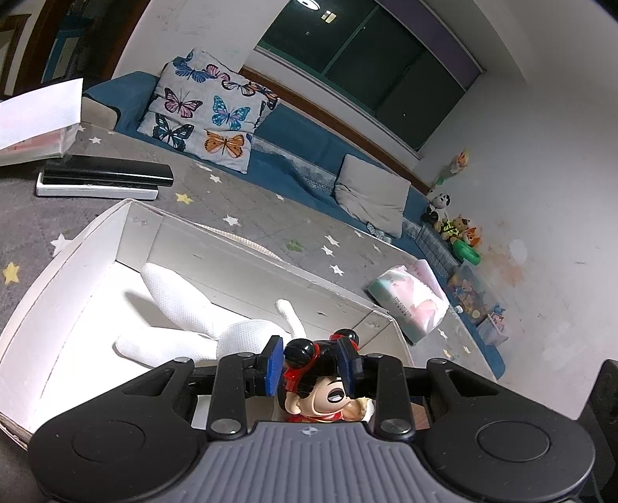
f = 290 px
the box near (67, 272) camera distance = 13.0 cm
camera-nearest of the white plush toy near (200, 322) and the spot at pixel (381, 387) = the spot at pixel (381, 387)
the spot at pixel (392, 184) depth from viewpoint = 211.1 cm
closer one (the spot at pixel (365, 365), the spot at pixel (272, 56)) = the spot at pixel (365, 365)
straight-line distance the spot at pixel (365, 365) to the box near (67, 272) = 17.5 cm
lens-to-spot at pixel (482, 270) distance = 205.7 cm
the spot at pixel (462, 92) depth value = 262.2 cm
